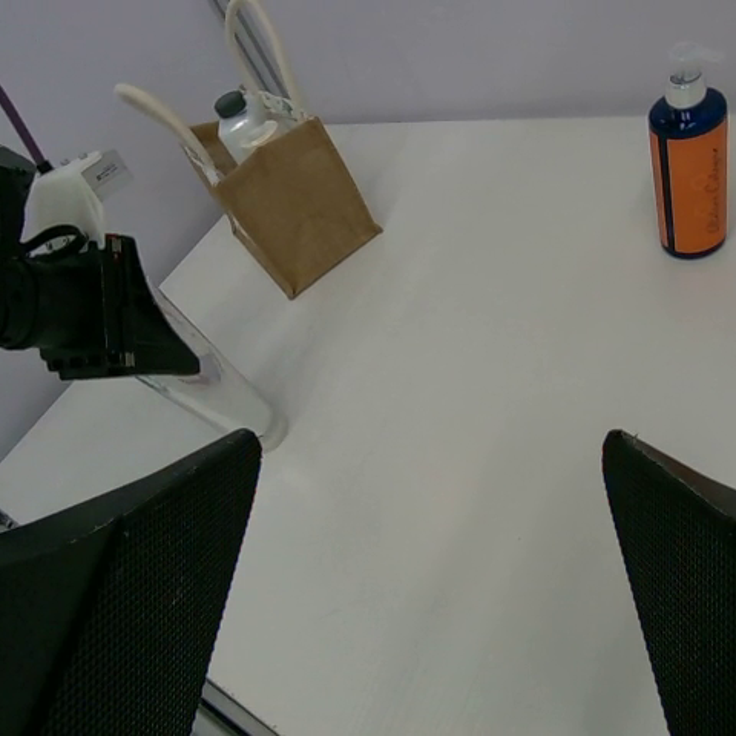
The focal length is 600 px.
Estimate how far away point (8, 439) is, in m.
0.739
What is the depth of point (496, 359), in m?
0.541
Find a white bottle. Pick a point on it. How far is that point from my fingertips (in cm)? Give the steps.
Where the fingertips would meet: pixel (431, 440), depth ≈ 14.9 cm
White bottle: pixel (239, 131), depth ≈ 66.9 cm
Forward = object depth − fingertip depth = 66.9 − 14.9 = 52.0 cm
Right of the fingertips ≈ -21.9 cm
Down from the fingertips ≈ -28.8 cm
Total distance = √(forward² + right² + down²) = √(52.0² + (-21.9)² + (-28.8)²) = 63.3 cm
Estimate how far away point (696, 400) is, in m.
0.448
